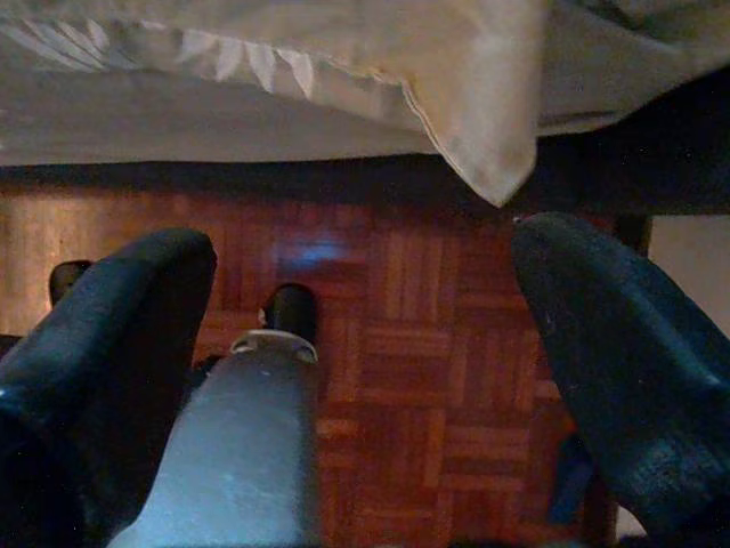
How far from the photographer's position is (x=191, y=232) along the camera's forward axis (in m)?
0.094

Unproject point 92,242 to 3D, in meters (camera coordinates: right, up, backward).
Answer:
(-0.383, 0.039, -0.641)

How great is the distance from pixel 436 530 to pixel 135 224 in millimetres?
654

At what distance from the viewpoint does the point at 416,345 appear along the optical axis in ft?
2.254

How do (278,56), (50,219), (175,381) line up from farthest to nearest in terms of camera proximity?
(50,219) → (278,56) → (175,381)

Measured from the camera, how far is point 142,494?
7.0 cm

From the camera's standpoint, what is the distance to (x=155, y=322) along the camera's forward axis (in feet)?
0.232

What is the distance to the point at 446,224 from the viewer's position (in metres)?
0.658

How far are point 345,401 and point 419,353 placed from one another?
13.6cm

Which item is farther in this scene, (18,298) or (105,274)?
(18,298)

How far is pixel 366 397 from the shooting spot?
2.292 feet

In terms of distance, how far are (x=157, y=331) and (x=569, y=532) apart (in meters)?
0.855

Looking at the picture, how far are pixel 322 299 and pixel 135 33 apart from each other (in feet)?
1.641

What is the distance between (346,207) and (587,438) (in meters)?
0.591

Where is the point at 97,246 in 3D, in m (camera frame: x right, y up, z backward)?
(-0.377, 0.034, -0.641)

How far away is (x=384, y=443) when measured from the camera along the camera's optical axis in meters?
0.709

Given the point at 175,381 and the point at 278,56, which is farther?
the point at 278,56

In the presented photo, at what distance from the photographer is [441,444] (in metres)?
0.710

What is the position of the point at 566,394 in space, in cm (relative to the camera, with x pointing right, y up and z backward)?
(3.8, -2.3, -8.5)

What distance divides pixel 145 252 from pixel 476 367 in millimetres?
667

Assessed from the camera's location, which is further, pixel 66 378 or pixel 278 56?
pixel 278 56

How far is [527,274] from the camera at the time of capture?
98 millimetres

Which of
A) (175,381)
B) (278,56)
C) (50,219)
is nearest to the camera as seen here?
(175,381)
